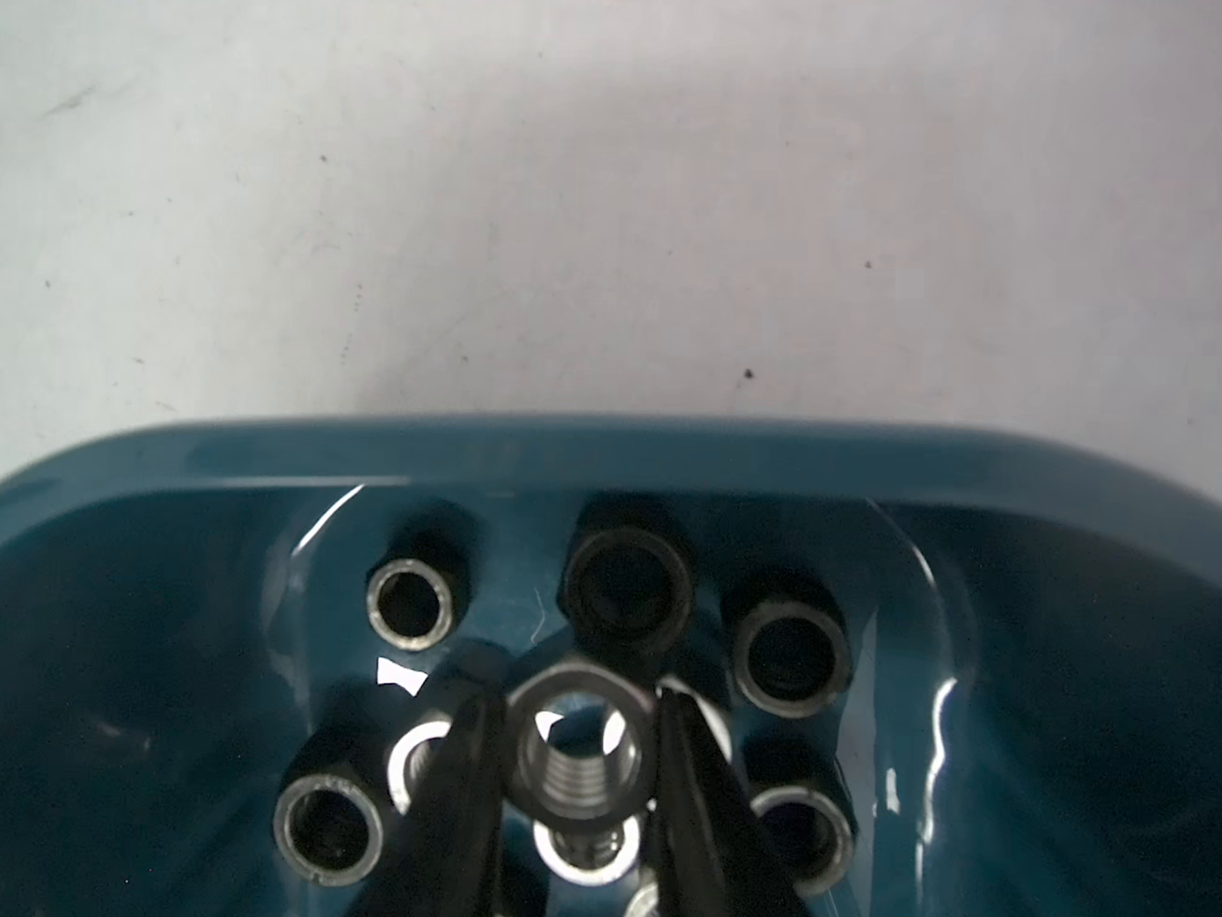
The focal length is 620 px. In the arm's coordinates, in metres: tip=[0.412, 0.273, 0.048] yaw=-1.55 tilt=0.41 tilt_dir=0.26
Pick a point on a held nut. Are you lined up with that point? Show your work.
Held nut: at (579, 747)
Spot straight below the gripper: (592, 728)
Error right in the picture ≈ -0.002 m
Error up in the picture ≈ -0.005 m
Picture right, in the arm's axes = (cos(yaw), sin(yaw)) = (cos(-1.55), sin(-1.55)) = (0.021, -1.000)
Picture up, in the arm's axes = (-sin(yaw), cos(yaw)) = (1.000, 0.021)
Move = error right × picture right + error up × picture up = -0.002 × (0.021, -1.000) + (-0.005) × (1.000, 0.021) = (-0.005, 0.002) m
New position = tip + move = (0.412, 0.273) + (-0.005, 0.002) = (0.407, 0.275) m
Distance to move = √((-0.005)² + 0.002²) = 0.005 m
Lined up (within 0.02 m)? 0.005 < 0.02, so yes
